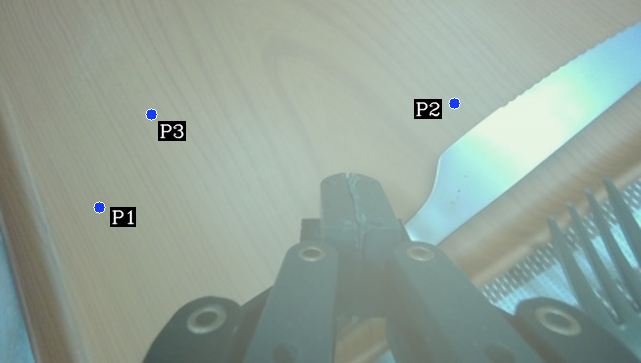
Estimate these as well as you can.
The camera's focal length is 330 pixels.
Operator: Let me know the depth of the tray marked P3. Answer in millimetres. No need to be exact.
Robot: That's 148mm.
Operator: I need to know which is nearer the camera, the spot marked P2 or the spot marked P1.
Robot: the spot marked P2
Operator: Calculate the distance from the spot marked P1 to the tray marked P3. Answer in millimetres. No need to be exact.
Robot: Close to 48mm.
